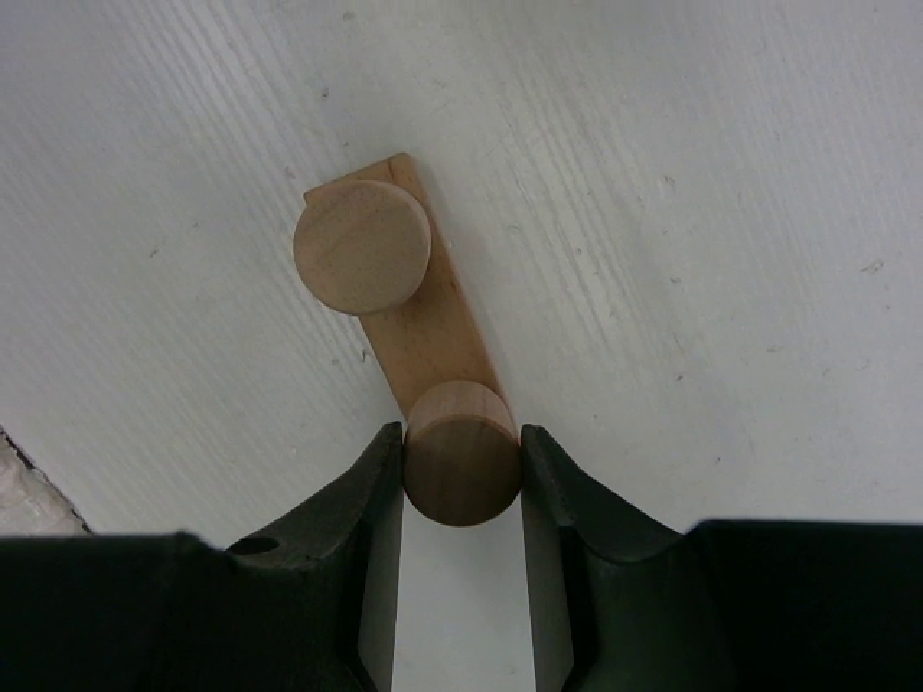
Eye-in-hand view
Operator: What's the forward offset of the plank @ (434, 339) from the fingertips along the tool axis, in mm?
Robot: The plank @ (434, 339): 22 mm.
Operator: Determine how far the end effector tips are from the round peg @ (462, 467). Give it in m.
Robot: My estimate: 0.020 m.
